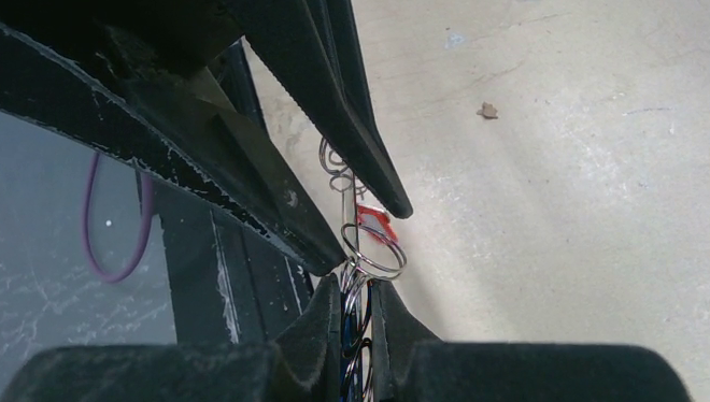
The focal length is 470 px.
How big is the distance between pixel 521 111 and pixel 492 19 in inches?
3.69

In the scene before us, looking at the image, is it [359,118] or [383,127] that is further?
[383,127]

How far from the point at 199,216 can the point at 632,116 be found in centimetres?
34.4

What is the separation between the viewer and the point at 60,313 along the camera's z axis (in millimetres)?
403

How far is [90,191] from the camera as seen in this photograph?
444 millimetres

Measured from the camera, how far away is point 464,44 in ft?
1.267

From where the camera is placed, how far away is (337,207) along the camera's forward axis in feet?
1.204

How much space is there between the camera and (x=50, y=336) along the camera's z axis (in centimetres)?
39.7

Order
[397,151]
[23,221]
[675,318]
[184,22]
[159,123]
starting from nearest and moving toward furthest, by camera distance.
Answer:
[159,123] < [184,22] < [675,318] < [397,151] < [23,221]

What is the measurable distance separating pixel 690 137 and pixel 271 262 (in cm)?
31.0

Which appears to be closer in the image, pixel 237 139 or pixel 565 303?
pixel 237 139

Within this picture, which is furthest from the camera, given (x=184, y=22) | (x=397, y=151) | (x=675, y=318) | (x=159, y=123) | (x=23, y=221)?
(x=23, y=221)

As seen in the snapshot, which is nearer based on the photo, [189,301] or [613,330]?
[613,330]

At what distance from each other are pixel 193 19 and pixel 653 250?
11.58 inches

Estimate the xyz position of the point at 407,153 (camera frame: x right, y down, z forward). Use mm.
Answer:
(41, -38, 366)

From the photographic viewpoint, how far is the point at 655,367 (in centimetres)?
3.2

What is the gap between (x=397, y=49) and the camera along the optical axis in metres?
0.405

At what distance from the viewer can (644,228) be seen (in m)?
0.295

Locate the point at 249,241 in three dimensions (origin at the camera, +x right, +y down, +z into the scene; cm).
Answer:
(-8.5, 3.2, 37.7)

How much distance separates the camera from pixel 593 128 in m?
0.328

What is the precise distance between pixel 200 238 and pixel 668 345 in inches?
13.28

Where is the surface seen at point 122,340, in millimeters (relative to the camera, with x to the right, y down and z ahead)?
(-185, 110, 375)

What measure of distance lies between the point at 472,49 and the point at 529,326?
223 millimetres
